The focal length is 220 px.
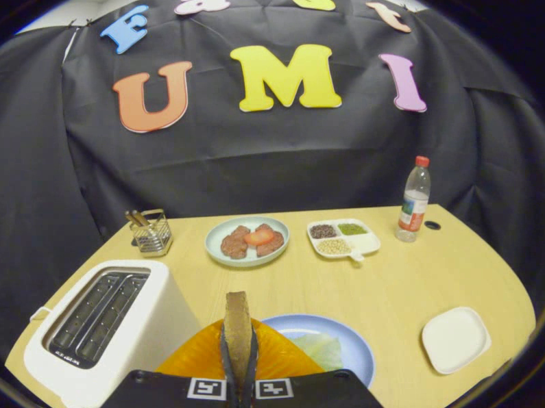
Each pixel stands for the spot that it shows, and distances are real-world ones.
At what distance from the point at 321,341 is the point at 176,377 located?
250 millimetres

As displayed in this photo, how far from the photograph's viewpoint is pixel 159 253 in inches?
18.68

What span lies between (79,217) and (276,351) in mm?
949

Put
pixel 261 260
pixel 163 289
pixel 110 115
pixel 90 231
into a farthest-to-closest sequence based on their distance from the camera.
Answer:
pixel 90 231 → pixel 110 115 → pixel 261 260 → pixel 163 289

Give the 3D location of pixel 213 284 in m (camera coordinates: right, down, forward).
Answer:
(-0.111, 0.177, 0.387)

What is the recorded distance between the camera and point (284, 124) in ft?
2.369

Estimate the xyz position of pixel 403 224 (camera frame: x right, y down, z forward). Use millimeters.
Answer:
(332, 50, 483)

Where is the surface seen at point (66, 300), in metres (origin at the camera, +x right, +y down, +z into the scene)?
(-0.215, 0.111, 0.131)

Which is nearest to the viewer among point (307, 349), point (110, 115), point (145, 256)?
point (307, 349)

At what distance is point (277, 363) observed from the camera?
76 millimetres

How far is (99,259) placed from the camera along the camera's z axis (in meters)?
0.452

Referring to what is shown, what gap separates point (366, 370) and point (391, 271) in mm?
259

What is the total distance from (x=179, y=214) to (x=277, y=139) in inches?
18.86

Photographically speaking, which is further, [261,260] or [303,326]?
[261,260]

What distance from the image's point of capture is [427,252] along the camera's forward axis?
1.431 feet

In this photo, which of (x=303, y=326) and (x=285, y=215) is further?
(x=285, y=215)

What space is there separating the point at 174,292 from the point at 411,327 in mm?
359

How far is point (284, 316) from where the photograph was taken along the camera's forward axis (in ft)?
0.912

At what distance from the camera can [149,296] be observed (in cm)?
15.8

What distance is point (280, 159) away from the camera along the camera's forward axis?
0.757m

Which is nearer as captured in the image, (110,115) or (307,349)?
(307,349)

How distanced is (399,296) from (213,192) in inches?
26.79

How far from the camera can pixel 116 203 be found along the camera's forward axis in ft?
2.430
